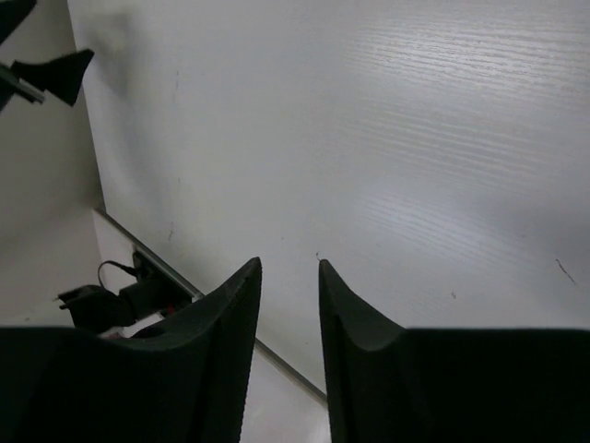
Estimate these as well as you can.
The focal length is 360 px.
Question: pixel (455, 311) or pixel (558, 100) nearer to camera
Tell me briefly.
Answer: Pixel (558, 100).

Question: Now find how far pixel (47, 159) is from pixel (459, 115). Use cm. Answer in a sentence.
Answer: I get 74.3 centimeters.

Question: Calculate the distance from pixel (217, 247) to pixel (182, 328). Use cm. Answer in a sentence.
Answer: They're about 40.2 centimeters apart.

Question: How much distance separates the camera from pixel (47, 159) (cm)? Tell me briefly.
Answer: 68.0 centimeters or so.

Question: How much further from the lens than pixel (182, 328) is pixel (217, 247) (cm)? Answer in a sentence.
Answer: It's 39.2 centimeters farther away.

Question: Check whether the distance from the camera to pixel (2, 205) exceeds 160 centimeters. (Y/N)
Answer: N

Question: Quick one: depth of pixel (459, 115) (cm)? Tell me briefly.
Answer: About 22.1 centimeters.

